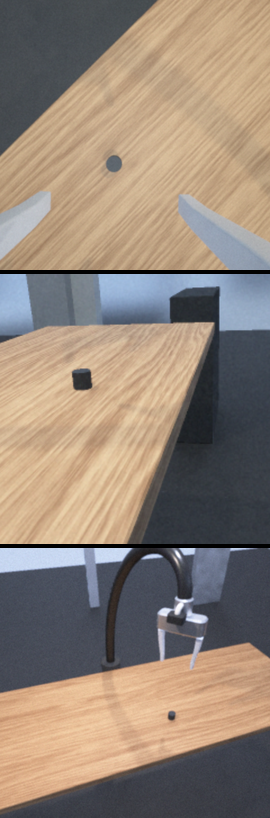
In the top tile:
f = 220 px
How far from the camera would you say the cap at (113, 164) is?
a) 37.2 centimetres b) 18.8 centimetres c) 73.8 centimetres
a
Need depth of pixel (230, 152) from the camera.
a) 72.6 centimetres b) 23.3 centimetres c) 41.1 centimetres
c
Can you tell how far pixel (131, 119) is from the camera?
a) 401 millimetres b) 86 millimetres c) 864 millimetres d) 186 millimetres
a
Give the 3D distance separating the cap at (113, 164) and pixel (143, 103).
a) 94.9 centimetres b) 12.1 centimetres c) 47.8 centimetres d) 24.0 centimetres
b
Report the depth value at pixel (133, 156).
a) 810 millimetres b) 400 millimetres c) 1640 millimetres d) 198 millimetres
b
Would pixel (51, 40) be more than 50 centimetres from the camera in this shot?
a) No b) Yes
b
